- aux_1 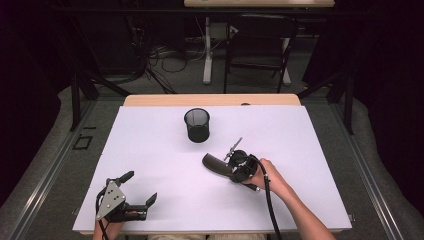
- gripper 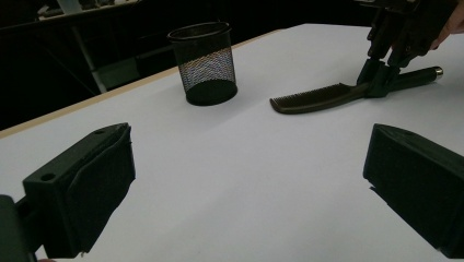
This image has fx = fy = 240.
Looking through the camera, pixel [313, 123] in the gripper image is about 28.1 centimeters away.
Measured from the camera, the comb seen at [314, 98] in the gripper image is 31.4 centimeters away.
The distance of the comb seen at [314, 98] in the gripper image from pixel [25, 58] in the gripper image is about 163.4 centimeters.
